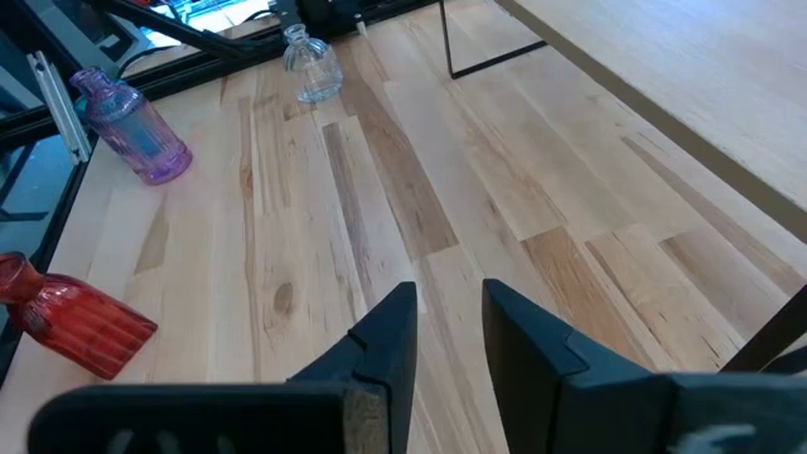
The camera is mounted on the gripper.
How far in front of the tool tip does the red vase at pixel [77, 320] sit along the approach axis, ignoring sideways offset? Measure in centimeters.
16 cm

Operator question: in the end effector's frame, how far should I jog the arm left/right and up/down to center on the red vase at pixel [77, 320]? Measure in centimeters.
left 26 cm, then down 11 cm

